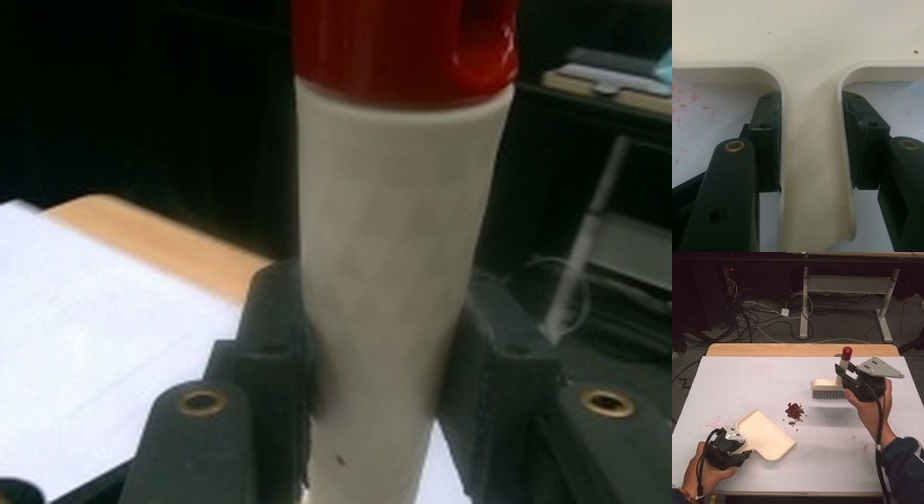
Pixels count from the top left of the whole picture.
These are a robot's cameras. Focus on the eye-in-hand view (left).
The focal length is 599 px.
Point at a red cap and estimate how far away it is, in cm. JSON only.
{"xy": [402, 28], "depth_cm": 5.5}
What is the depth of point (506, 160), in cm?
161.6
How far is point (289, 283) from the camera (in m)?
0.096
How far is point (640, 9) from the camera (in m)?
1.354
